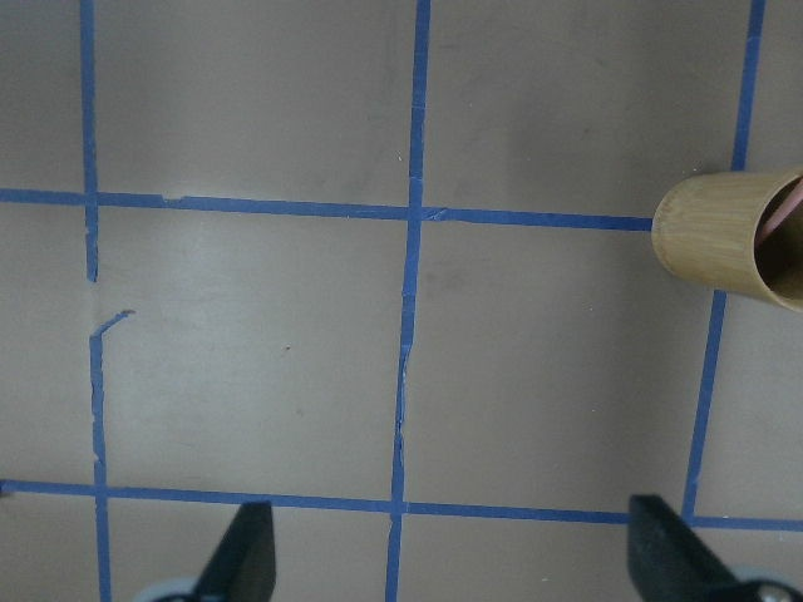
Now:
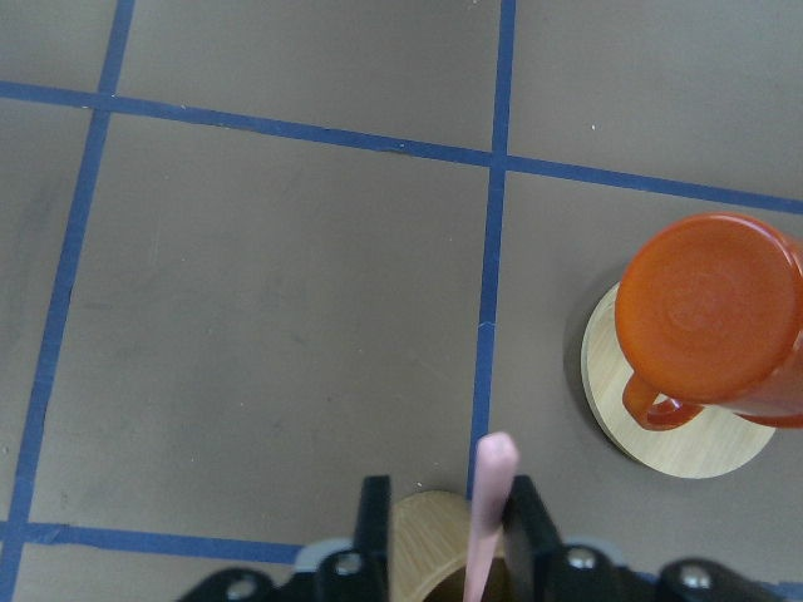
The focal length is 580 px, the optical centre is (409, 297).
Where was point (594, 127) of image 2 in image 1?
out of view
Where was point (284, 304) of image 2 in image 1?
[588, 33]
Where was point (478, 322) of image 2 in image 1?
[746, 37]
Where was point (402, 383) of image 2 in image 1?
[682, 92]
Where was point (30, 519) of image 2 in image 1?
[423, 205]
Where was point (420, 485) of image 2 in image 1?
[696, 170]
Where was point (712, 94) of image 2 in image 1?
out of view
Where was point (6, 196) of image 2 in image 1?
out of view
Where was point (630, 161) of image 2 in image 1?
out of view
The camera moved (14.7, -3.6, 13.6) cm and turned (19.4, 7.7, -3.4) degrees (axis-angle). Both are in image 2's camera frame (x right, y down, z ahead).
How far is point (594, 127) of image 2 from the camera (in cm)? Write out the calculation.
In image 1: out of view, so can't triangulate
Estimated depth ~ 37.2 cm
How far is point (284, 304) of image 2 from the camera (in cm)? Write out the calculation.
In image 1: (588, 33)
Lens distortion: small
Corrected for the turn = (588, 33) rotated by (-19.4, -7.7, 3.4) degrees = (502, 257)
Parallax in x = 502 - 284 = 218 px
Pixels from centre = 502 - 409 = 93 px
Depth = (focal length * move right - pixels from centre * move ahead) / parallax = (580 * 14.7 - 93 * 13.6) / 218 = (8526 - 1264.8) / 218 = 7261.2 / 218 = 33.3 cm
